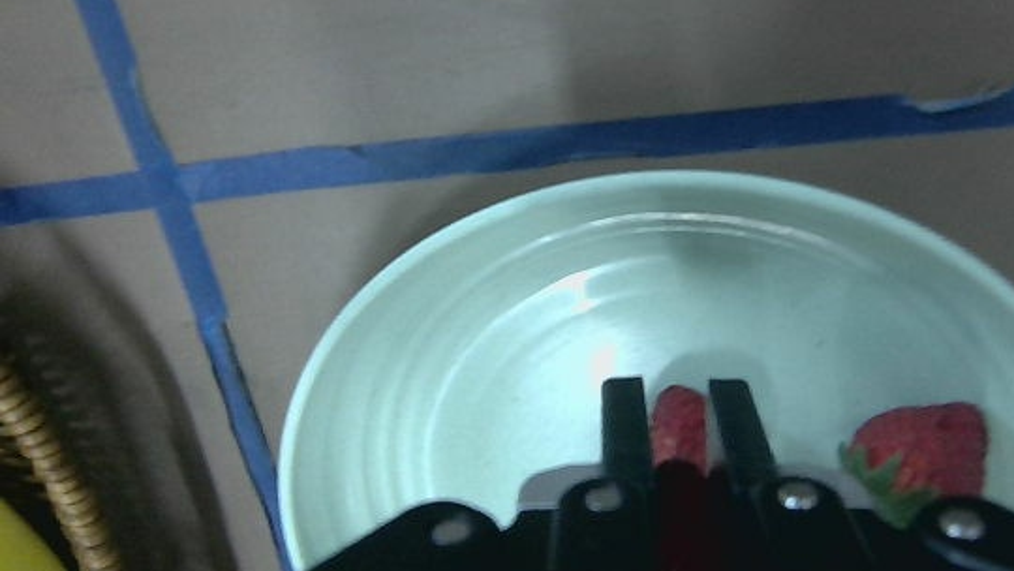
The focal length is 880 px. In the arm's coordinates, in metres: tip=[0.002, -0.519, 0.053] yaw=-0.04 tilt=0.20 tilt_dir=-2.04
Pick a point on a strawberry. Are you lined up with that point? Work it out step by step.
Strawberry: pixel (915, 453)
Spot straight below the gripper: (679, 433)
Gap right in the image ≈ 0.050 m
Gap up in the image ≈ -0.025 m
Image right, in the arm's axes = (cos(yaw), sin(yaw)) = (cos(-0.04), sin(-0.04)) = (0.999, -0.040)
Image up, in the arm's axes = (-sin(yaw), cos(yaw)) = (0.040, 0.999)
Move = gap right * image right + gap up * image up = 0.050 * (0.999, -0.040) + (-0.025) * (0.040, 0.999) = (0.049, -0.027) m
Goal = tip + move = (0.002, -0.519) + (0.049, -0.027) = (0.051, -0.546) m
Distance to move = sqrt(0.049^2 + (-0.027)^2) = 0.056 m
Lined up (within 0.02 m)? 0.056 >= 0.02, so no
